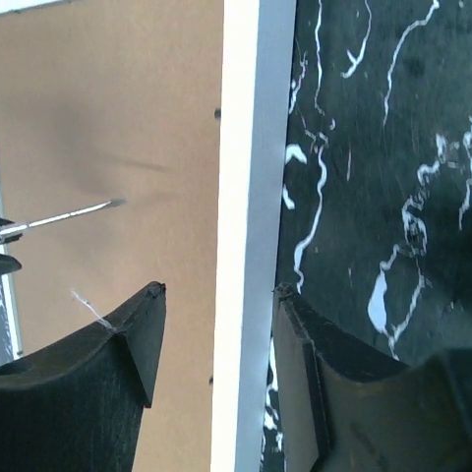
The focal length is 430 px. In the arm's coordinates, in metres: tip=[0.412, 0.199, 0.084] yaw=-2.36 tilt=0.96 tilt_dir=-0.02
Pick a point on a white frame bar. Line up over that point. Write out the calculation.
White frame bar: at (248, 51)
Spot straight below the gripper: (324, 252)
Gap right in the image ≈ -0.021 m
Gap up in the image ≈ 0.085 m
Image right, in the arm's axes = (cos(yaw), sin(yaw)) = (cos(-2.36), sin(-2.36)) = (-0.710, -0.704)
Image up, in the arm's axes = (-sin(yaw), cos(yaw)) = (0.704, -0.710)
Move = gap right · image right + gap up · image up = -0.021 · (-0.710, -0.704) + 0.085 · (0.704, -0.710) = (0.075, -0.046) m
New position = tip + move = (0.412, 0.199) + (0.075, -0.046) = (0.487, 0.153) m
Distance to move = √(0.075² + (-0.046)²) = 0.088 m
Lined up to begin with (within 0.02 m)? 0.088 ≥ 0.02, so no
